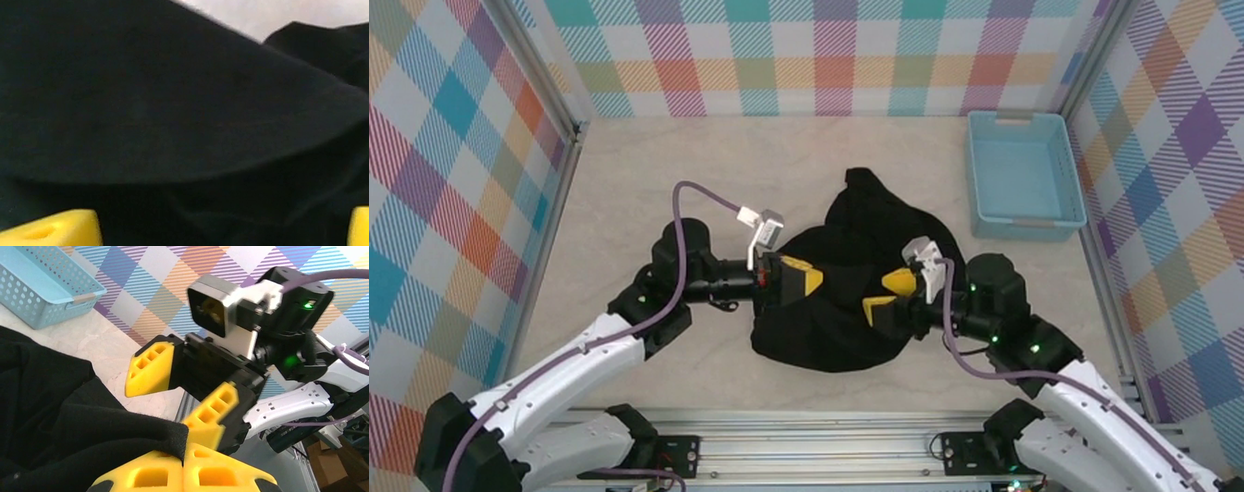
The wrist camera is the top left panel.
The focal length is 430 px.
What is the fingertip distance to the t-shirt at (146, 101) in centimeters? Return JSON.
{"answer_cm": 3.7}
